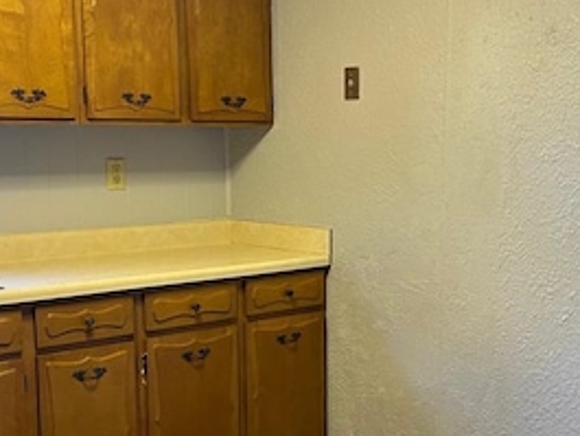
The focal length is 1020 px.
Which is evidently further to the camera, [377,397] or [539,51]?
[377,397]

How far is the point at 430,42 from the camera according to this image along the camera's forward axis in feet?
11.3

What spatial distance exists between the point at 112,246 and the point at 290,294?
714mm

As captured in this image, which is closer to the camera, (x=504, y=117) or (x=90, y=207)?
(x=504, y=117)

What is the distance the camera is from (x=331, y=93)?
3.83 m

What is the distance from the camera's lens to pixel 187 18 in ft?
12.4

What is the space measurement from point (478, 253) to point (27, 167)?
1637 millimetres

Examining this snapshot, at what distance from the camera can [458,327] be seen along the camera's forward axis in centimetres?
341

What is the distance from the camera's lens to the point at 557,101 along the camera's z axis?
3064 millimetres

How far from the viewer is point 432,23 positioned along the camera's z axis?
11.3 feet

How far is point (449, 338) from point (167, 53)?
1.42 m

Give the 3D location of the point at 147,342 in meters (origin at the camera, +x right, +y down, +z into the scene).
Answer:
(-0.47, 0.41, 3.38)

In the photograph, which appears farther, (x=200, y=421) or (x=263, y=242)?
(x=263, y=242)

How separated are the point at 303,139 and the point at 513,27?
3.45ft

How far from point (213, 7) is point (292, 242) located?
924 mm

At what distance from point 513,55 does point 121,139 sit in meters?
1.58

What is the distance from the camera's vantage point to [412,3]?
11.5ft

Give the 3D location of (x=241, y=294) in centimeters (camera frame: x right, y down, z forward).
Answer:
(-17, 27, 363)

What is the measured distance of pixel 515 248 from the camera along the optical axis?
10.5 feet

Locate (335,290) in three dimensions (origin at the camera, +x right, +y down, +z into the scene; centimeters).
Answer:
(18, 28, 387)

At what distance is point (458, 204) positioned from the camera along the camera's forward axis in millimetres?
3375
